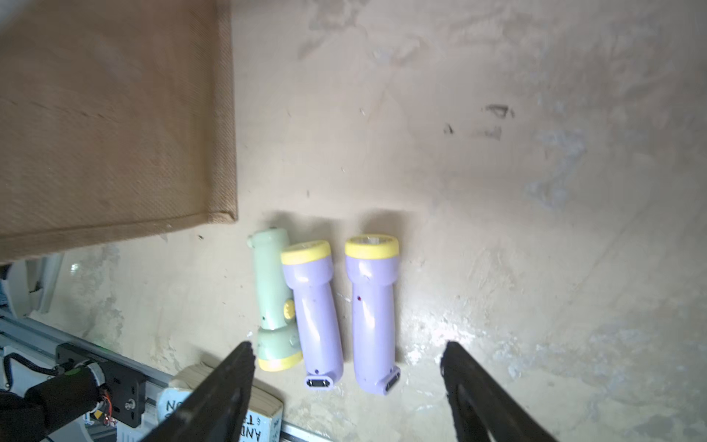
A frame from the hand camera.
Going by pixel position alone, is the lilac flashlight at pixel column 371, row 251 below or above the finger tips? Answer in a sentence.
In the 2D image, the lilac flashlight at pixel column 371, row 251 is above the finger tips.

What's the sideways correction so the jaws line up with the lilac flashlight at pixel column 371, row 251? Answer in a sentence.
The left-right offset of the lilac flashlight at pixel column 371, row 251 with respect to the end effector is 1.6 cm right.

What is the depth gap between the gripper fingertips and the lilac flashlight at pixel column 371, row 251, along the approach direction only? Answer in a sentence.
Projected onto the approach axis, the distance from the fingertips to the lilac flashlight at pixel column 371, row 251 comes to 9.8 cm.

